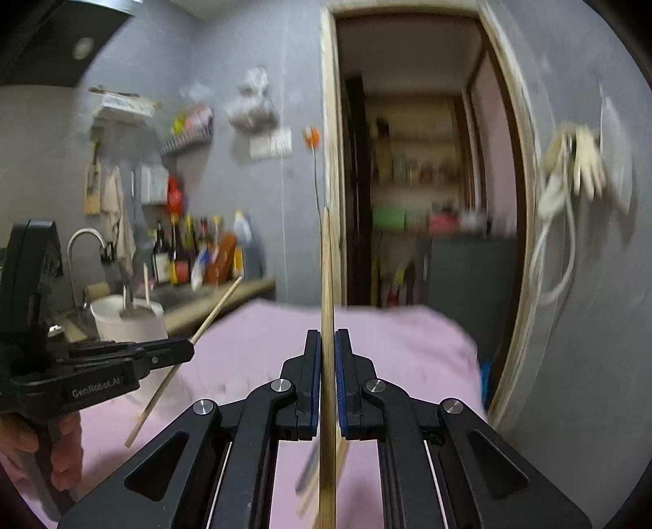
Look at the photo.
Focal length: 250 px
Are the camera and the spot at pixel (489, 260) separated by more than 0.8 m? Return JSON.
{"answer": true}
What distance separates the spot at pixel (304, 145) from the camera? Answer in m. Round it. Return JSON.
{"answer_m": 0.80}
The spot at pixel (516, 341) vs the spot at pixel (292, 337): is the first one farther from the camera? Return JSON.
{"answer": true}
Compute the depth of the spot at pixel (365, 484) in camera coordinates. Answer in m. Round it. Return JSON.
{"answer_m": 0.15}
